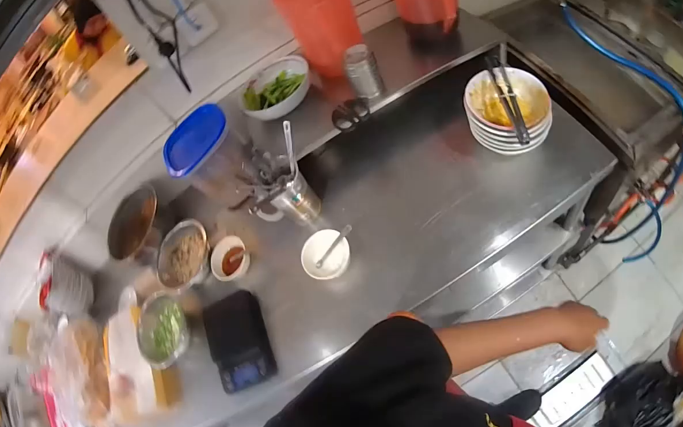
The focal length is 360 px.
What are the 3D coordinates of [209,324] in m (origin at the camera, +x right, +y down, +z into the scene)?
(-0.285, 0.227, 0.685)

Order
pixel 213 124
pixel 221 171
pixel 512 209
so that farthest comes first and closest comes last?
1. pixel 221 171
2. pixel 213 124
3. pixel 512 209

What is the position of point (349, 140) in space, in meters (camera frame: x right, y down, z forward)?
(0.017, -0.173, 0.833)

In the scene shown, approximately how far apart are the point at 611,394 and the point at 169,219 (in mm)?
1563

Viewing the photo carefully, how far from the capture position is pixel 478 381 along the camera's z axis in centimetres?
112.2

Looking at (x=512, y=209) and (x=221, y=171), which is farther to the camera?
(x=221, y=171)

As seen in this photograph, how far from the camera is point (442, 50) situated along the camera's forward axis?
28.66 inches

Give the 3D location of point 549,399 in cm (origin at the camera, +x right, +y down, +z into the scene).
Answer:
(77.2, 73.4, 106.1)

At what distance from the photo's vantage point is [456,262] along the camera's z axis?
1.945ft

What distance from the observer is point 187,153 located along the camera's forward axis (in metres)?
0.702

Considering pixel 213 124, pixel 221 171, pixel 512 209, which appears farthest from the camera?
pixel 221 171

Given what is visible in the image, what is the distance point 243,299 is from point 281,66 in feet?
1.721

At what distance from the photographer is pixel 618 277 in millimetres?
1121

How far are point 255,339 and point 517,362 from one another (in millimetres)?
1024

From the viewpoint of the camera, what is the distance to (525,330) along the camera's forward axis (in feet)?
1.217

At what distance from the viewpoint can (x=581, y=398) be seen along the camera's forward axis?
984mm

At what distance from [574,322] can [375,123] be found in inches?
24.10

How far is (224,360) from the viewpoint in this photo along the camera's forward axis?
2.116 feet

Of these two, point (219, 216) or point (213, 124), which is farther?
point (219, 216)

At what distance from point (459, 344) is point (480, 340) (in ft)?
0.090

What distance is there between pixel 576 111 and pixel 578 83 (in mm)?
118

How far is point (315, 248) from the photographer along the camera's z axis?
662 mm

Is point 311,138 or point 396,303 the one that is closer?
point 396,303
